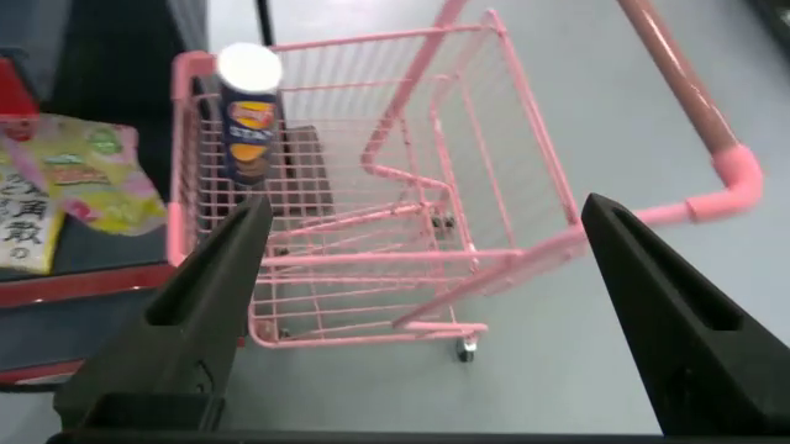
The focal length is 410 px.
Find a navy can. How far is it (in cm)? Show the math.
Pixel: (248, 63)
Opposite edges: (221, 114), (275, 114)
Span in pixels = 275 - 221 = 54 px
Physical span ≈ 6.1 cm
Distance = focal length * physical span / span in pixels = 410 * 6.1 / 54 = 46.3 cm
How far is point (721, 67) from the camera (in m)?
1.943
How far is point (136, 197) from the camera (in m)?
0.580
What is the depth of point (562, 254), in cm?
43.3
